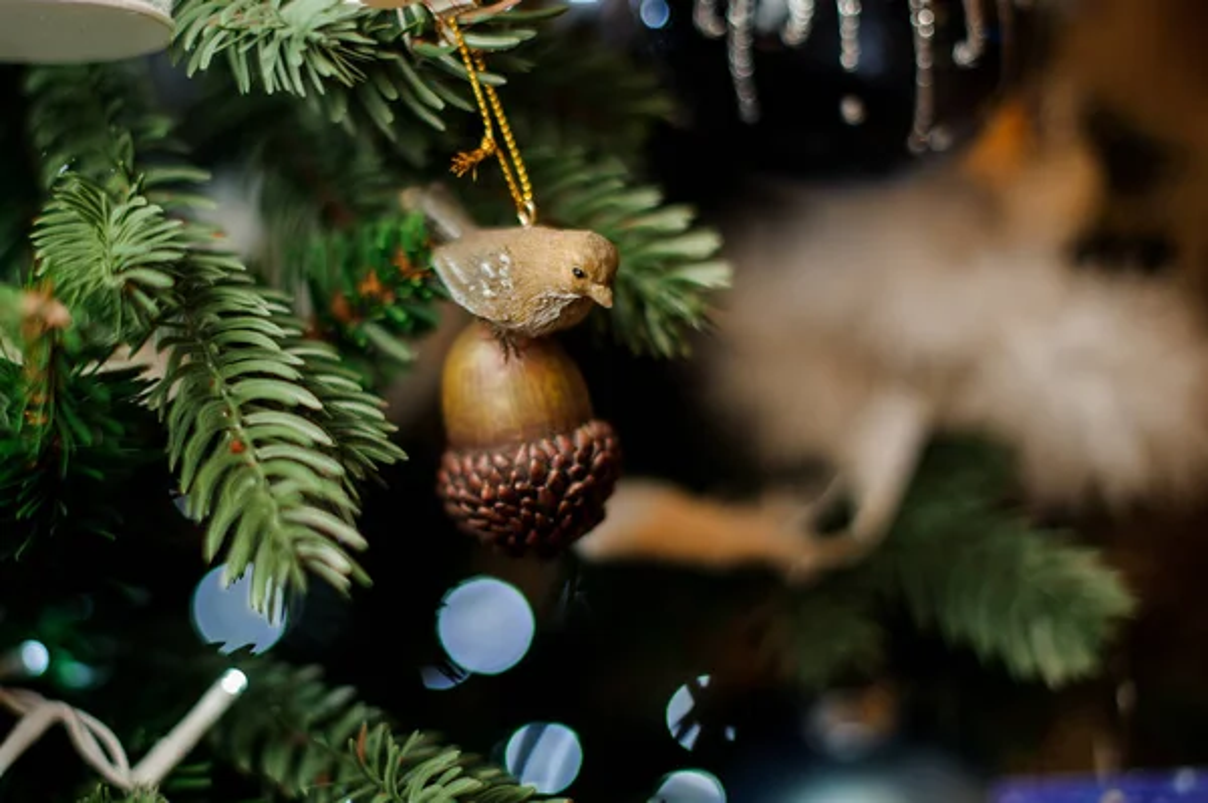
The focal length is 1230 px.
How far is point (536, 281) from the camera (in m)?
0.321
